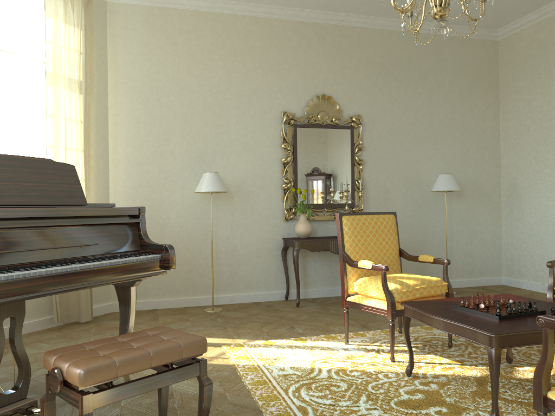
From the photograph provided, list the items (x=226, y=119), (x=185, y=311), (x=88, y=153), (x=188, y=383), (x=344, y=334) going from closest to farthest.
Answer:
1. (x=188, y=383)
2. (x=344, y=334)
3. (x=88, y=153)
4. (x=185, y=311)
5. (x=226, y=119)

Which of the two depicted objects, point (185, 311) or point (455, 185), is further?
point (455, 185)

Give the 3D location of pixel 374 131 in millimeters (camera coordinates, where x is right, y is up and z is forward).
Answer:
(1280, 1002, 6325)

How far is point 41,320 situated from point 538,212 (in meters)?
5.98

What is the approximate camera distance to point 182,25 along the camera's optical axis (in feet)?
18.5

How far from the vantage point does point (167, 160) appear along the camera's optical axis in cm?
558

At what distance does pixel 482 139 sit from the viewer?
6.80 metres

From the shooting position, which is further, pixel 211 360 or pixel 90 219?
pixel 211 360

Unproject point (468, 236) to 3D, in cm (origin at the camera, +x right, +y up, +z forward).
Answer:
(267, -41, 672)

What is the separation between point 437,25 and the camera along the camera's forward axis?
2.74 metres

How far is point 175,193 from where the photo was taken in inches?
221

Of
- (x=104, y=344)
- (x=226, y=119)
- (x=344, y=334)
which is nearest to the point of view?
(x=104, y=344)

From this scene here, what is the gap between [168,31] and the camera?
5.59 metres

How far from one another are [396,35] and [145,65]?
3306 mm

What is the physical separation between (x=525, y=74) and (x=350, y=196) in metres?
2.89

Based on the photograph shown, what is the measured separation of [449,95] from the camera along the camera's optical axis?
665 cm

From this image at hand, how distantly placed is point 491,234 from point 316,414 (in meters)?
5.13

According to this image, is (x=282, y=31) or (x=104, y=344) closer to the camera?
(x=104, y=344)

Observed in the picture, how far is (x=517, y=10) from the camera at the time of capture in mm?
6081

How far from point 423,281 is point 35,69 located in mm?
4330

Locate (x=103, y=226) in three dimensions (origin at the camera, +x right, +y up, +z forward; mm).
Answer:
(-1046, -112, 2886)

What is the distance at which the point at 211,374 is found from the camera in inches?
130

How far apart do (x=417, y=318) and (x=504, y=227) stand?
4484mm
